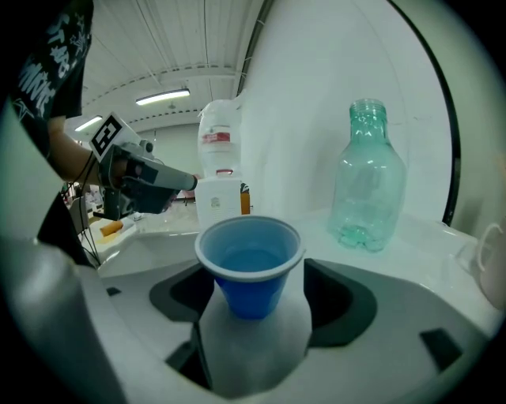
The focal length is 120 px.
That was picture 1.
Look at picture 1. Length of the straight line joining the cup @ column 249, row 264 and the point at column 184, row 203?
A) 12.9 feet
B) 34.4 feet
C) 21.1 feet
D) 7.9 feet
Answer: A
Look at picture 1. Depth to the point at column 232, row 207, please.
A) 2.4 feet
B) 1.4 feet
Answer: A
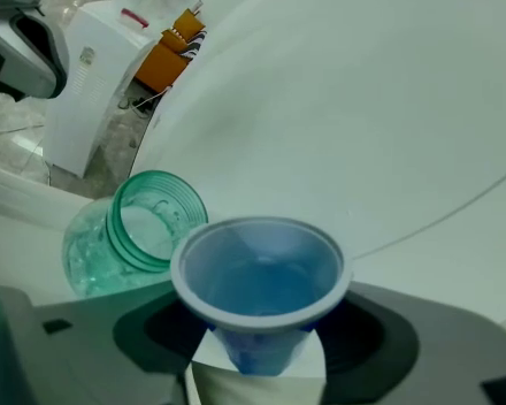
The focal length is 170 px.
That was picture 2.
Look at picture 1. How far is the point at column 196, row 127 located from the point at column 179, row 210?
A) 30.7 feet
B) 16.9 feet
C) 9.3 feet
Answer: C
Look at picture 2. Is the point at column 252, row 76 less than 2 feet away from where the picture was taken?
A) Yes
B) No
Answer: A
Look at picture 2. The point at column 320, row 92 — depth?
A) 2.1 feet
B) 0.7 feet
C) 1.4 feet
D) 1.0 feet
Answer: B
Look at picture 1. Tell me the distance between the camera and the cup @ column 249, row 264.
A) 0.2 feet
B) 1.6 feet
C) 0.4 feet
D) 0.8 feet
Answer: C
